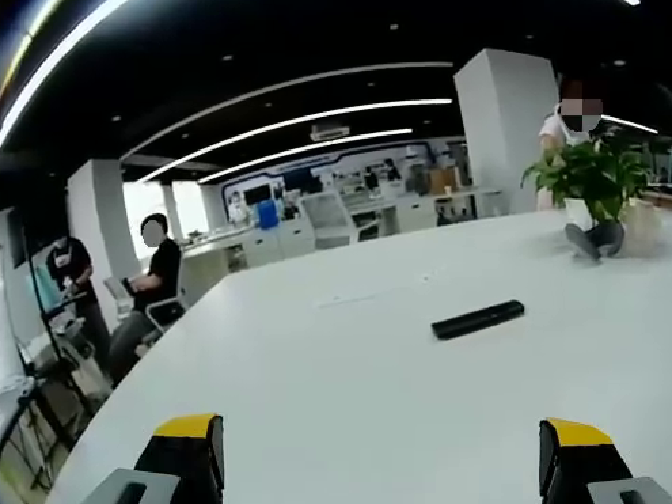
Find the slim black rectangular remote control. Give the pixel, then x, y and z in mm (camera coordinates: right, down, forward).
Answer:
[478, 321], at (203, 99, 367)

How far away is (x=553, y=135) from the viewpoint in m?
1.063

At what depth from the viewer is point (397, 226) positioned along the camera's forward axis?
2.815 m

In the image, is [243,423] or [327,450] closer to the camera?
[327,450]

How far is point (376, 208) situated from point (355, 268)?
6.810ft

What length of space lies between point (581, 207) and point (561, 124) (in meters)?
0.905

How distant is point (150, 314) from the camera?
1.555 m

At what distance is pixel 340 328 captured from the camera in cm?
48.4

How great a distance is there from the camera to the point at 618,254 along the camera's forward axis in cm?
43.5

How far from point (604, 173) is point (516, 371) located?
1.801 feet

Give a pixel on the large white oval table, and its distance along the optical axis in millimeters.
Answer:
[344, 417], 271 millimeters

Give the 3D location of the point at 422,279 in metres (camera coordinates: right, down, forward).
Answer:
(0.190, 0.059, 0.608)

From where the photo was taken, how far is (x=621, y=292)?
0.302m

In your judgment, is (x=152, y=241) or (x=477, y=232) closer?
(x=477, y=232)

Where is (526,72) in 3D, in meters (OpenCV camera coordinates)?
(2.026, -2.160, 2.273)

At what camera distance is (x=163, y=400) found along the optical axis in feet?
1.186

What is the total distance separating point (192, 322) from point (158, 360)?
19.3 cm

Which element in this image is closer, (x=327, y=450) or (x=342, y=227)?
(x=327, y=450)

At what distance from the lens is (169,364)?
18.93 inches
